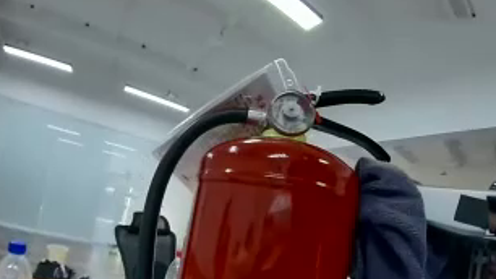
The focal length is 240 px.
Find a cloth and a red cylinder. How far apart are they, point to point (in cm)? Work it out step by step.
Cloth: at (391, 236), depth ≈ 14.6 cm
Red cylinder: at (276, 203), depth ≈ 14.0 cm
Gap in the image plane ≈ 8.3 cm
Depth gap = 14.6 - 14.0 = 0.6 cm
Straight-line distance = √(gap in the image plane² + depth gap²) = √(8.3² + 0.6²) = 8.3 cm
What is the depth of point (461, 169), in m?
3.857
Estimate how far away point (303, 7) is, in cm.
176.5
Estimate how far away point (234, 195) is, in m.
0.148
